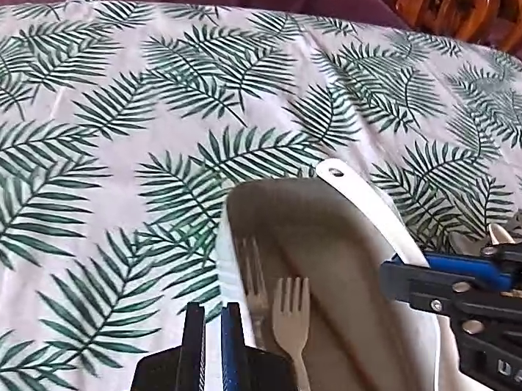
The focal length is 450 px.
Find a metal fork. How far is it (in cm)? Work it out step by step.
Pixel: (263, 306)
Edges: (245, 239), (264, 331)
Apparent size = √((264 − 245)² + (331 − 239)²) = 94 px
Actual size ≈ 6.2 cm
Distance = focal length × actual size ÷ apparent size = 450 × 6.2 ÷ 94 = 29.7 cm
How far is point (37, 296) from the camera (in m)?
0.274
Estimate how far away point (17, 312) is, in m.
0.263
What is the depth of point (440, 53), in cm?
62.4
